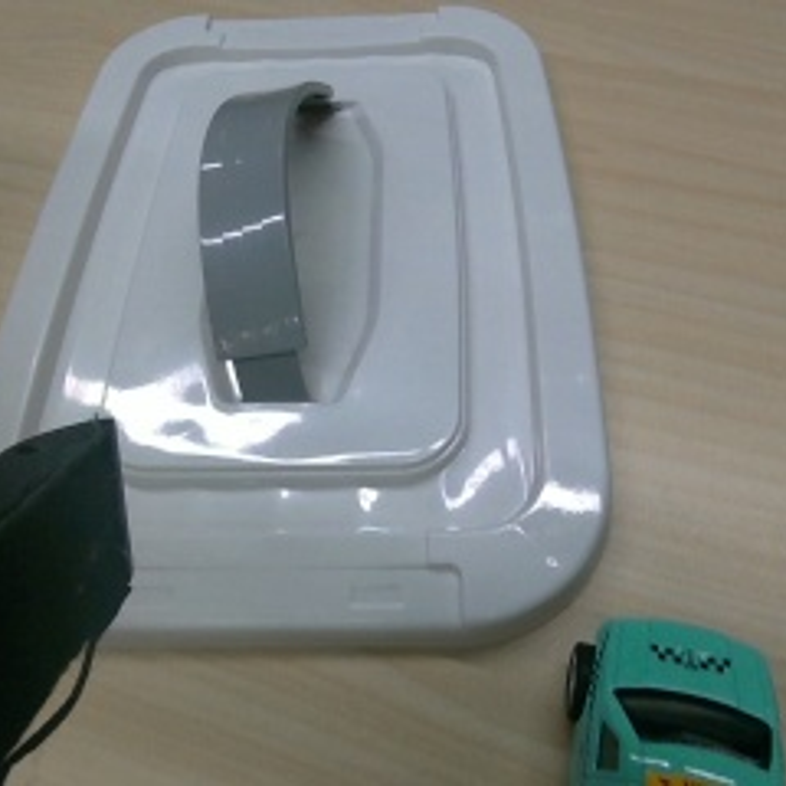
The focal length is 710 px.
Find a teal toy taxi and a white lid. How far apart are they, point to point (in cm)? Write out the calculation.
Teal toy taxi: pixel (669, 682), depth ≈ 13.7 cm
White lid: pixel (374, 515), depth ≈ 17.5 cm
Difference in the image plane ≈ 6.4 cm
Depth difference = 17.5 − 13.7 = 3.8 cm
Straight-line distance = √(difference in the image plane² + depth difference²) = √(6.4² + 3.8²) = 7.4 cm
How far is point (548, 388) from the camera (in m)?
0.19
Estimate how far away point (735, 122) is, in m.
0.26
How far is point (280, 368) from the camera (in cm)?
18.5
